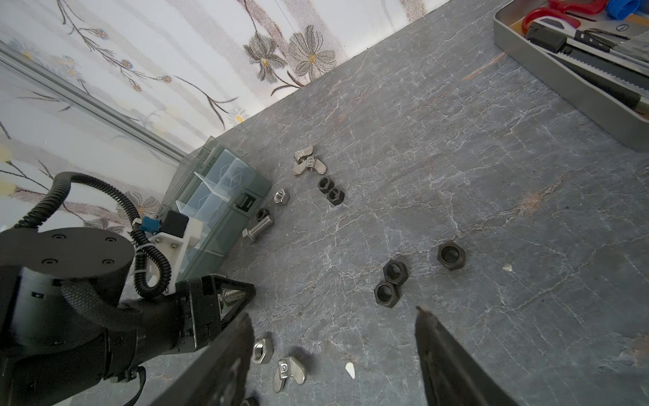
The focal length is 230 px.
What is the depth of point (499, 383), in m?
0.162
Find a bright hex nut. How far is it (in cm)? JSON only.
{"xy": [262, 348], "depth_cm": 28.1}
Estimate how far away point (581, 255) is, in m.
0.167
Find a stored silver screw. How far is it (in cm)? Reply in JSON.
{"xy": [253, 233], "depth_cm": 36.6}
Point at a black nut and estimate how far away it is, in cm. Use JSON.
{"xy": [451, 255], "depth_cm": 20.8}
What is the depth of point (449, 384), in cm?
6.9
